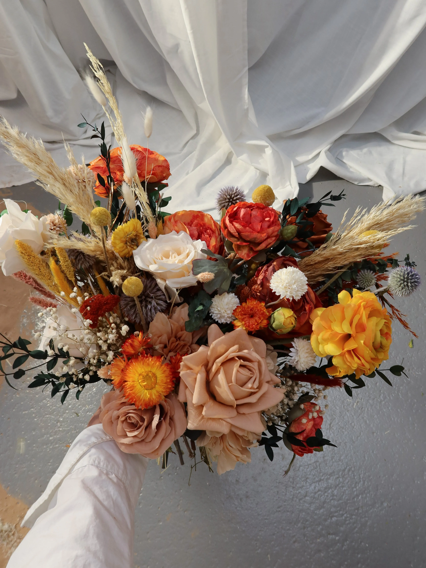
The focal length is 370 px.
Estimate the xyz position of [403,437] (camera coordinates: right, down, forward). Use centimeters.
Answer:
(58, 47, 113)

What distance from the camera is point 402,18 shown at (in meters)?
1.63

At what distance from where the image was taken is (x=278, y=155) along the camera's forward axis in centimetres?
182

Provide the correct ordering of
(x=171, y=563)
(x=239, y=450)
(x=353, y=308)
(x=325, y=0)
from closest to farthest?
(x=353, y=308) → (x=239, y=450) → (x=171, y=563) → (x=325, y=0)

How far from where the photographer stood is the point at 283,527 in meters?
0.97

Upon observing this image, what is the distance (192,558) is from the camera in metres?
0.92

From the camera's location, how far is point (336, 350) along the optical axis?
0.51m

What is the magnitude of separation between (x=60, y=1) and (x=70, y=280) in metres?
1.98

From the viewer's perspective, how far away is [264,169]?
1861 millimetres

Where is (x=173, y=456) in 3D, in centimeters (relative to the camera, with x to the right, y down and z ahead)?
(-11, 50, 107)

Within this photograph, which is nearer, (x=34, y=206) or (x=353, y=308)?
(x=353, y=308)

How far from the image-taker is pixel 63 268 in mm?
583

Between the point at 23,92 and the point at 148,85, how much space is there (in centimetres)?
65

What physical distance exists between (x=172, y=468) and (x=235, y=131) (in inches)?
60.5

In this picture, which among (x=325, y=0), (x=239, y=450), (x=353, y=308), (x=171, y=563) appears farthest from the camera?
(x=325, y=0)

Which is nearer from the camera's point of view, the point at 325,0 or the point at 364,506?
the point at 364,506

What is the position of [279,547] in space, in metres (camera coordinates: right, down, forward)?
(0.17, 0.67, 0.94)

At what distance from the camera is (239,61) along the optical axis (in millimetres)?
1684

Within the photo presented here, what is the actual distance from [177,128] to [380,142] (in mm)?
1104

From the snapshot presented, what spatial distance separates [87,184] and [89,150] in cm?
160

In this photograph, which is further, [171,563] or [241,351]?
[171,563]

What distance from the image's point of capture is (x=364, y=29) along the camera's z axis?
5.70 ft

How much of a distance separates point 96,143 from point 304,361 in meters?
1.85
